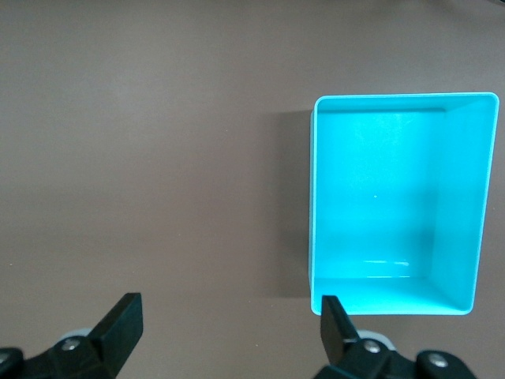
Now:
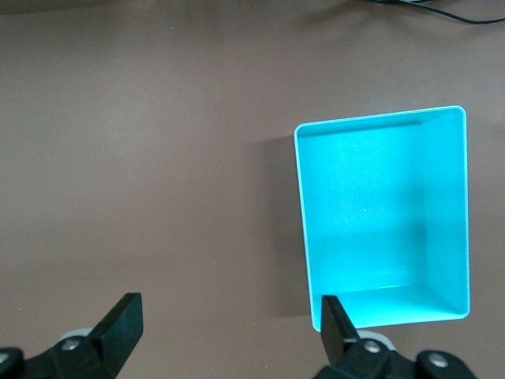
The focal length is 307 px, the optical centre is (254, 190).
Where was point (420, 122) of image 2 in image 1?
[445, 110]
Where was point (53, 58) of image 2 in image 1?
out of view
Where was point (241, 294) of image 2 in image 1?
[239, 270]
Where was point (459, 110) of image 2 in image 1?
[493, 97]
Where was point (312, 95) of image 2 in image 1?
[335, 70]
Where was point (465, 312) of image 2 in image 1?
[468, 308]
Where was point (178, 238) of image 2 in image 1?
[180, 207]
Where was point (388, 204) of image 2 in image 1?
[401, 193]
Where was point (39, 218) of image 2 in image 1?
[37, 173]
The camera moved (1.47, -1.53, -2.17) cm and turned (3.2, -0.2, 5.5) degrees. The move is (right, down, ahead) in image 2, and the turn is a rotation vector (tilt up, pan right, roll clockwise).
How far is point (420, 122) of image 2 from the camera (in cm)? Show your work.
In image 1: (445, 110)
Lens distortion: small
Corrected for the turn = (445, 110) rotated by (-3.2, 0.2, -5.5) degrees = (436, 110)
Parallax in x = 436 - 420 = 16 px
Pixels from centre = 436 - 254 = 182 px
Depth = (focal length * move right - pixels from centre * move ahead) / parallax = (307 * 1.47 - 182 * (-2.17)) / 16 = (451.29 - (-394.94)) / 16 = 846.23 / 16 = 52.9 cm
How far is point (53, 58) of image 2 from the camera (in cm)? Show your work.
In image 1: out of view, so can't triangulate
Depth by eye ~ 52.7 cm
